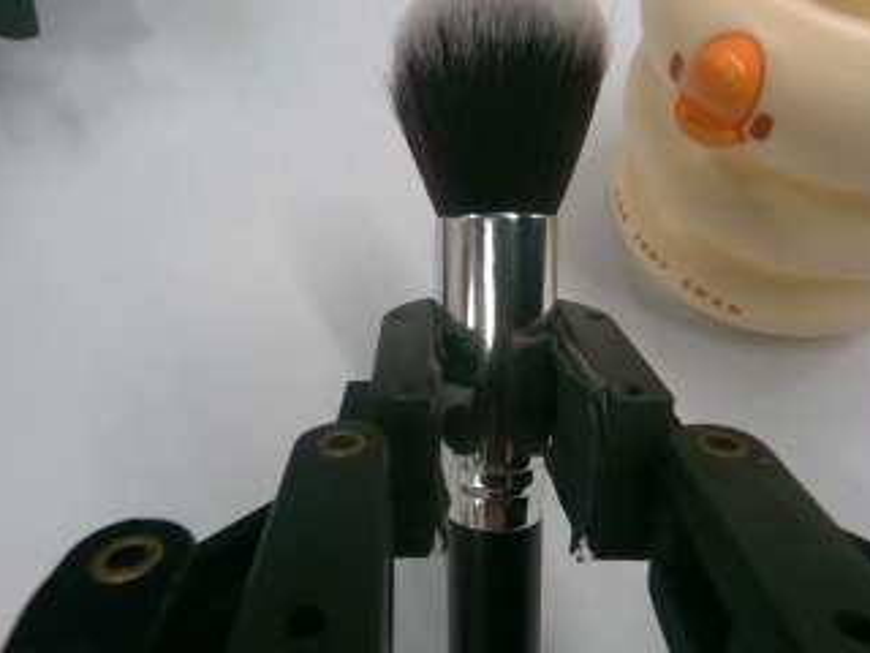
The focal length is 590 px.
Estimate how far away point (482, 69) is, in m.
0.086
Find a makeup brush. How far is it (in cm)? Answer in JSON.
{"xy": [498, 61], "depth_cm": 8.5}
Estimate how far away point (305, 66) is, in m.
0.269
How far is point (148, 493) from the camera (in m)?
0.189
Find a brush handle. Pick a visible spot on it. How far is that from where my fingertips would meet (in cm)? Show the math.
Where the fingertips would meet: at (483, 360), depth ≈ 11.2 cm
Brush handle: at (490, 559), depth ≈ 9.2 cm
Ahead = object depth − fingertip depth = 9.2 − 11.2 = -2.0 cm
Right of the fingertips ≈ 0.0 cm
Down from the fingertips ≈ 3.0 cm
Straight-line distance = √(ahead² + right² + down²) = √((-2.0)² + 0.0² + 3.0²) = 3.6 cm
